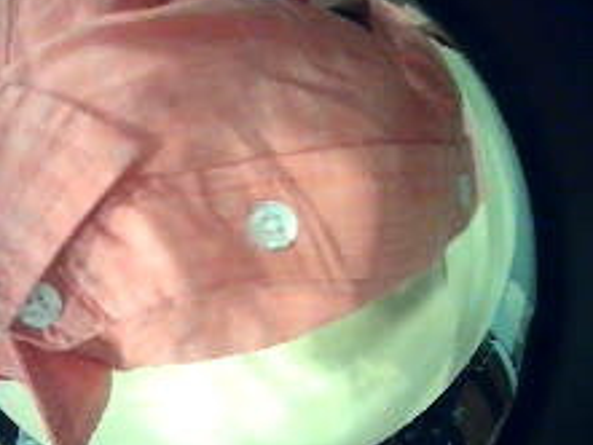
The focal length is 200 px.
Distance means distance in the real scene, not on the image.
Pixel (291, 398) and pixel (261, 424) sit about 0.04 metres from each other.
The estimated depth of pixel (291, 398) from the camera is 0.11 metres.
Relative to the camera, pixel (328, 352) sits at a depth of 0.11 metres.
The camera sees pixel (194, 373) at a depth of 0.09 metres.
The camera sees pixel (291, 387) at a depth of 0.11 metres.
